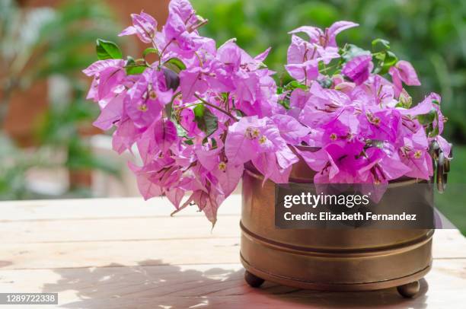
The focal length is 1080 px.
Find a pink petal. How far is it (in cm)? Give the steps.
Position in the image: (110, 113)
Edges: (99, 128), (123, 94)
Apparent span = √((123 - 99)² + (128 - 94)²) = 42 px
True span ≈ 4.0 cm
Depth = focal length · true span / apparent span = 1080 · 4.0 / 42 = 102.9 cm
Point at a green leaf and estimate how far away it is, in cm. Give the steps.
Position in the image: (205, 119)
Edges: (196, 106), (213, 132)
Apparent span = √((213 - 196)² + (132 - 106)²) = 31 px
True span ≈ 3.0 cm
Depth = focal length · true span / apparent span = 1080 · 3.0 / 31 = 104.5 cm
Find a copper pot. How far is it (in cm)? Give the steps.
Position in the image: (326, 249)
Edges: (240, 226), (426, 272)
Apparent span = √((426 - 240)² + (272 - 226)²) = 192 px
True span ≈ 19.7 cm
Depth = focal length · true span / apparent span = 1080 · 19.7 / 192 = 110.8 cm
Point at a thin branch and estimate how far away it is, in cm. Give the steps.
Position in the image: (216, 107)
Edges: (194, 95), (237, 119)
Apparent span = √((237 - 194)² + (119 - 95)²) = 49 px
True span ≈ 4.7 cm
Depth = focal length · true span / apparent span = 1080 · 4.7 / 49 = 103.6 cm
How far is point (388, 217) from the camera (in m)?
1.08
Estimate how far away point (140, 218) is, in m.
1.43
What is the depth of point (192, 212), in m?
1.46
